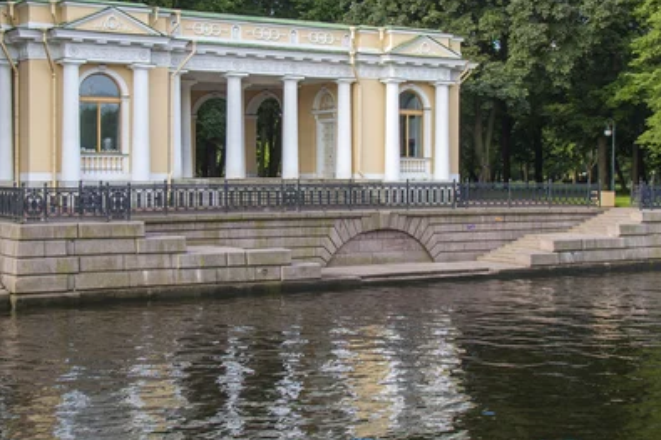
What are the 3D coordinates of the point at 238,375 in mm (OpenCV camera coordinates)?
(-1360, 2295, 14254)

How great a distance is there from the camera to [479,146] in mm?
45239

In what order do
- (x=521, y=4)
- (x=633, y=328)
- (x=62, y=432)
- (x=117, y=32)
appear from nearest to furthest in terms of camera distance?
(x=62, y=432) → (x=633, y=328) → (x=117, y=32) → (x=521, y=4)

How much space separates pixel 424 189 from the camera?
30.6 metres

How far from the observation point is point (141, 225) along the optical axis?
22.1 meters

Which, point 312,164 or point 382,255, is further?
point 312,164

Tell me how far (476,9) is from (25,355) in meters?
31.7

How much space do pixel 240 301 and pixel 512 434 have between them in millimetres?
11525

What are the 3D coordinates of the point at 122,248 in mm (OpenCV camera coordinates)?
(-4722, 648, 21790)

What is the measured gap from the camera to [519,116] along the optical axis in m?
47.0

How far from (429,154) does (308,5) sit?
1657 cm

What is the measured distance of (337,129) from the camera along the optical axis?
34.1 m

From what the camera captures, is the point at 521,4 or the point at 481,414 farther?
the point at 521,4

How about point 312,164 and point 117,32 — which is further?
point 312,164

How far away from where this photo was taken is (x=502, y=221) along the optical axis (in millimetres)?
31418

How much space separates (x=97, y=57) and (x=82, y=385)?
624 inches

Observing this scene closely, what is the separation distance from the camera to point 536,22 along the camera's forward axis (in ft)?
134

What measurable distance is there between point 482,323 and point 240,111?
14791 millimetres

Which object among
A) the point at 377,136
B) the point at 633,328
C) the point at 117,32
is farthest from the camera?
the point at 377,136

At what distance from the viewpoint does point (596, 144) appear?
5301 centimetres

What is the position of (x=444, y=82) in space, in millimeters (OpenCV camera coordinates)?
(4101, -4953, 34793)

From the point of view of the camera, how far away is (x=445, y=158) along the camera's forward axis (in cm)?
3507

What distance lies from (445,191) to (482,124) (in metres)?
19.4
